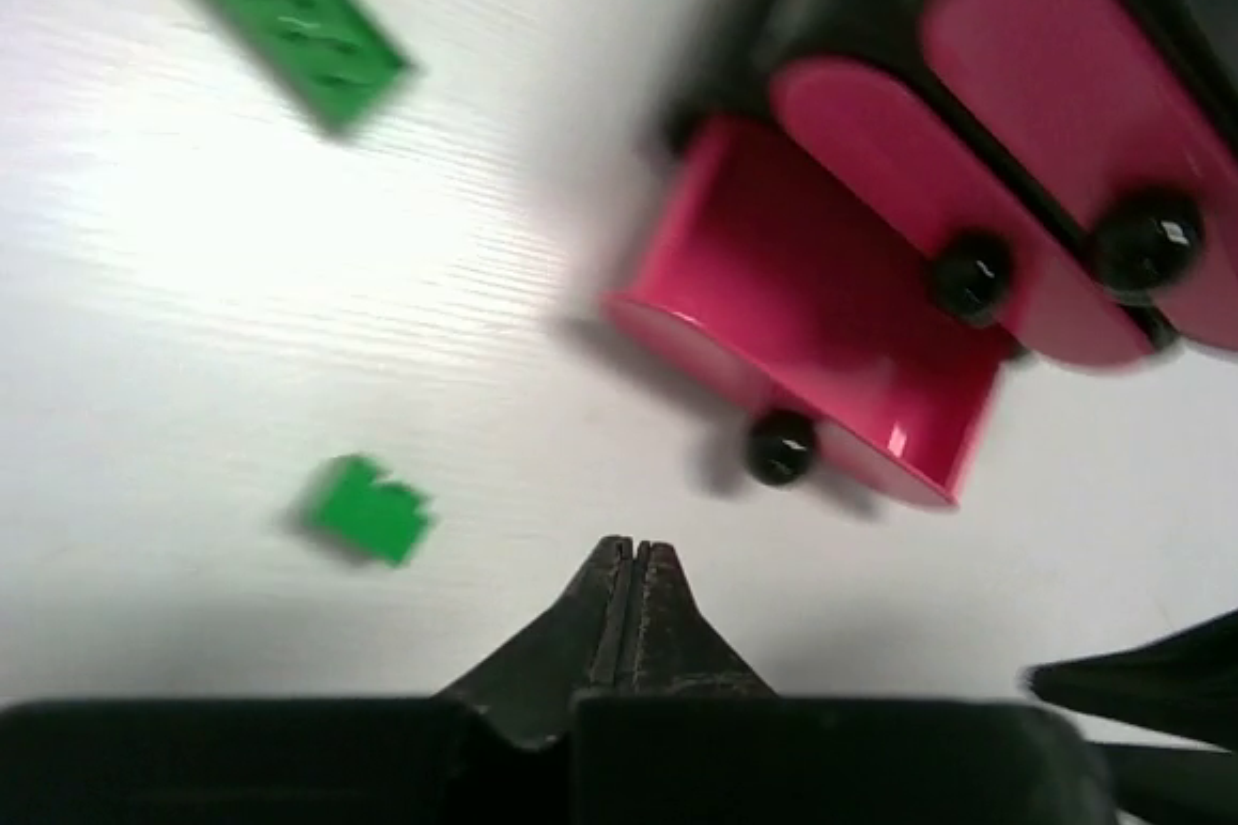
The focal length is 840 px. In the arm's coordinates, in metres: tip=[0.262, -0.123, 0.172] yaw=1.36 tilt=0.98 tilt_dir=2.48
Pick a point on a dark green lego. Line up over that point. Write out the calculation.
Dark green lego: at (358, 509)
Where the gripper would land: (427, 506)
Gap right in the picture ≈ -0.021 m
Gap up in the picture ≈ 0.001 m
Picture right, in the arm's axes = (cos(yaw), sin(yaw)) = (cos(1.36), sin(1.36)) = (0.209, 0.978)
Picture up, in the arm's axes = (-sin(yaw), cos(yaw)) = (-0.978, 0.209)
Move = gap right * picture right + gap up * picture up = -0.021 * (0.209, 0.978) + 0.001 * (-0.978, 0.209) = (-0.005, -0.020) m
Target = tip + move = (0.262, -0.123) + (-0.005, -0.020) = (0.257, -0.143) m
Length of the move = sqrt((-0.005)^2 + (-0.020)^2) = 0.021 m
Lined up already (within 0.02 m)? 0.021 >= 0.02, so no
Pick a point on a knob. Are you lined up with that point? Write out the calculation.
Knob: at (781, 441)
Where the gripper would land: (427, 506)
Gap right in the picture ≈ 0.128 m
Gap up in the picture ≈ 0.019 m
Picture right, in the arm's axes = (cos(yaw), sin(yaw)) = (cos(1.36), sin(1.36)) = (0.209, 0.978)
Picture up, in the arm's axes = (-sin(yaw), cos(yaw)) = (-0.978, 0.209)
Move = gap right * picture right + gap up * picture up = 0.128 * (0.209, 0.978) + 0.019 * (-0.978, 0.209) = (0.008, 0.129) m
Target = tip + move = (0.262, -0.123) + (0.008, 0.129) = (0.270, 0.006) m
Length of the move = sqrt(0.008^2 + 0.129^2) = 0.129 m
Lined up (within 0.02 m)? 0.129 >= 0.02, so no
